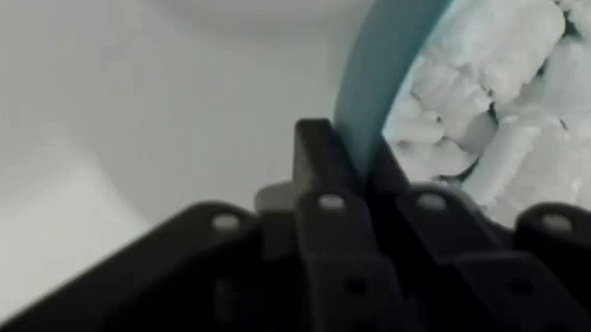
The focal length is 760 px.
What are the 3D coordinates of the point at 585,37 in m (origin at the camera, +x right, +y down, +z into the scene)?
(0.077, -0.035, 0.214)

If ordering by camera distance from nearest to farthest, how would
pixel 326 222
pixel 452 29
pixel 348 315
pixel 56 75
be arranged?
pixel 348 315 < pixel 326 222 < pixel 452 29 < pixel 56 75

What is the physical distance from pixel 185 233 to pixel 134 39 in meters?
0.15

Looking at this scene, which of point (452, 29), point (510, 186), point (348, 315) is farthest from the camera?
point (510, 186)

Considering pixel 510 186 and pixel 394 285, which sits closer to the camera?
pixel 394 285

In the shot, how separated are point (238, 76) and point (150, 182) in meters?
0.05

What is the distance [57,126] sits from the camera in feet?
0.85

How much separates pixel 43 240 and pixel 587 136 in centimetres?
18.3

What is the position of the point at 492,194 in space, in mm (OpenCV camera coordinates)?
(53, 7, 216)

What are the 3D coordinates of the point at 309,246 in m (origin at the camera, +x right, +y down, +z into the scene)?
(0.002, 0.012, 0.114)

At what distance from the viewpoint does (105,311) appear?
0.10 metres

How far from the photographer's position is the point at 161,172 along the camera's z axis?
0.27 m

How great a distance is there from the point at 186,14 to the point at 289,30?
37 mm

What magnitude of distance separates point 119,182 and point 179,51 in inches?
2.08

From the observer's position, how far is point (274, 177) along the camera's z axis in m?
0.28

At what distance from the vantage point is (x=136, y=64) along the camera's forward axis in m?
0.26

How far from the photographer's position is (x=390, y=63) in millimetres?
147

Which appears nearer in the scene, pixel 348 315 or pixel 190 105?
pixel 348 315

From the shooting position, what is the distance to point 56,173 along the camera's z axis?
0.869 feet

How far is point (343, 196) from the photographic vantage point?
133 mm

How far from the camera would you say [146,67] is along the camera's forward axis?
260mm

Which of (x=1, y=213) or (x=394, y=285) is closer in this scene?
(x=394, y=285)

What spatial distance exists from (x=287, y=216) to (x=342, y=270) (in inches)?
1.23
